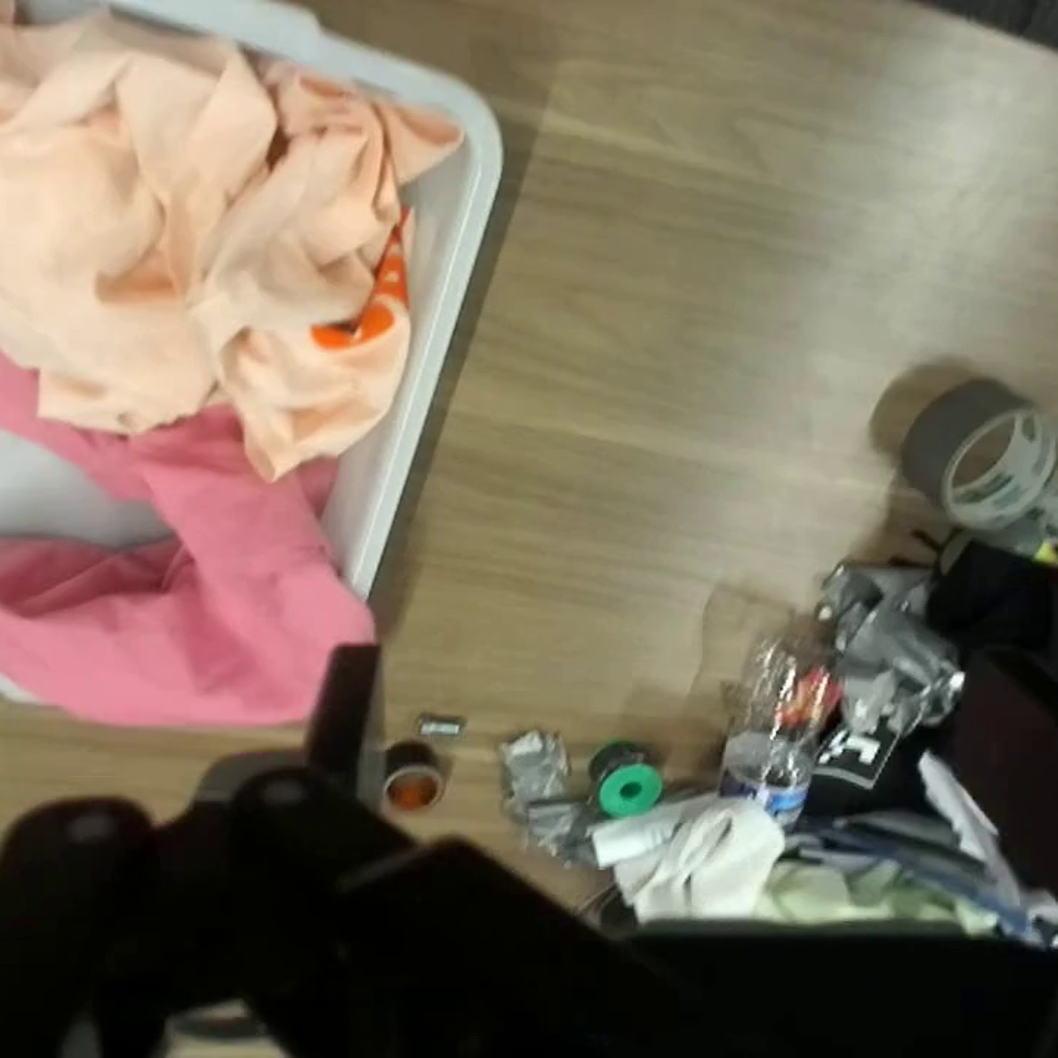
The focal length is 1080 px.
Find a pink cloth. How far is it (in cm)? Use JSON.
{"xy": [182, 629], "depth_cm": 58.0}
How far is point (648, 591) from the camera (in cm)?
75.1
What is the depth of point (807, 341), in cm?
67.6
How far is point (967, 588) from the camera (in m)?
0.751
